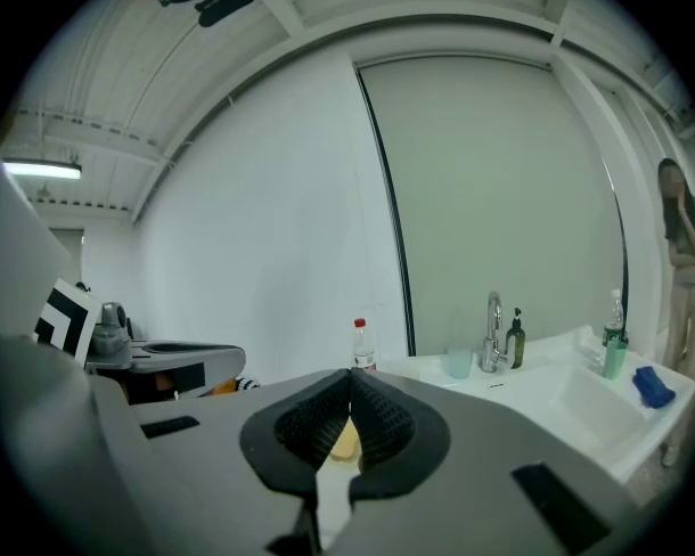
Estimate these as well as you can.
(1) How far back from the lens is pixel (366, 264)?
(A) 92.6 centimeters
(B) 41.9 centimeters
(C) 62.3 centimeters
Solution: (C) 62.3 centimeters
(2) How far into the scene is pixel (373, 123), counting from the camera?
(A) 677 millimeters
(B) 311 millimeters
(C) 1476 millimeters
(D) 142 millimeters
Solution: (A) 677 millimeters
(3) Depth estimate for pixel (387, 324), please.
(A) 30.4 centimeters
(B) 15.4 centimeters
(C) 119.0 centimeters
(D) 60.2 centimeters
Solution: (D) 60.2 centimeters
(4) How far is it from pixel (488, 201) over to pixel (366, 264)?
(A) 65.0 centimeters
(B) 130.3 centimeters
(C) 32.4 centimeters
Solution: (A) 65.0 centimeters
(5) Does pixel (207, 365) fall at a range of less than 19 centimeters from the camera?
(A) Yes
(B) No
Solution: (A) Yes
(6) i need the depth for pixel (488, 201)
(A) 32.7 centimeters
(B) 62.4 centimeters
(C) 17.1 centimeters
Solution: (B) 62.4 centimeters
